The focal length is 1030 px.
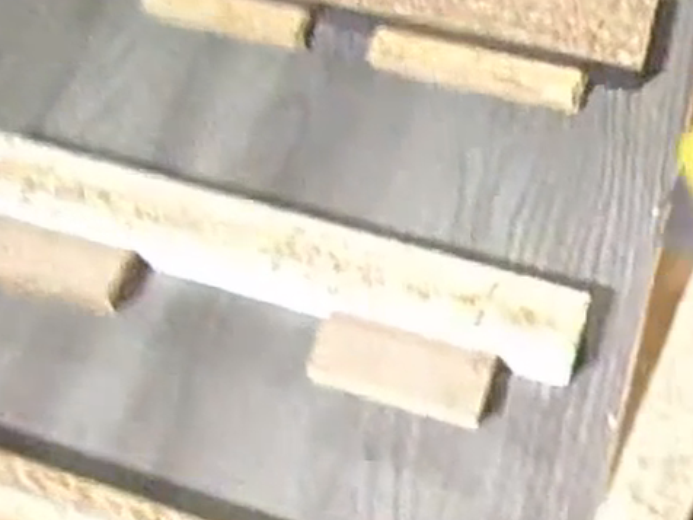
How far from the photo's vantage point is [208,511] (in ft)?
1.476

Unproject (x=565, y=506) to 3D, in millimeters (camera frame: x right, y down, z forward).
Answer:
(94, 106, 442)

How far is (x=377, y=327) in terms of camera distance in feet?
1.552

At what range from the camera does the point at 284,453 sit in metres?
0.464

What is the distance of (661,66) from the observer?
0.549 meters

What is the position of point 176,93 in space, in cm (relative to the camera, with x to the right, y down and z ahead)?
(-9.1, -8.9, 55.8)

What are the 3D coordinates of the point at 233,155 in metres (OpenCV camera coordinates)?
(-0.058, -0.054, 0.536)

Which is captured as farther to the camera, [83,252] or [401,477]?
[83,252]

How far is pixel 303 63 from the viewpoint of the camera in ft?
1.836

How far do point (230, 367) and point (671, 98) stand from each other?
26.3 centimetres

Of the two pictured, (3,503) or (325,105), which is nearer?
(3,503)

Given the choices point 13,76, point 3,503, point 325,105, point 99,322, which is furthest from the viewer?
point 13,76

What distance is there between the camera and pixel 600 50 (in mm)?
531

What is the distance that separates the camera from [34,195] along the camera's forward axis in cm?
50.8

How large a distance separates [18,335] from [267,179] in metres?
0.143

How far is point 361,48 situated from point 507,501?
9.77 inches

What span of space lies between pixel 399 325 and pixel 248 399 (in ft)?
0.254

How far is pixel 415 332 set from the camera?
472 mm

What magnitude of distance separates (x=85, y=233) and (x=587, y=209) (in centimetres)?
24.7

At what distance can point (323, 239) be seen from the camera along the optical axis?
484 mm

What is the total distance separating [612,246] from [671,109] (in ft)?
0.277

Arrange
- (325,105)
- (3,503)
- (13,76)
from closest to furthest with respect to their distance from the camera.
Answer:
(3,503) < (325,105) < (13,76)

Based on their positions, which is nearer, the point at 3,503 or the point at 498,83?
the point at 3,503
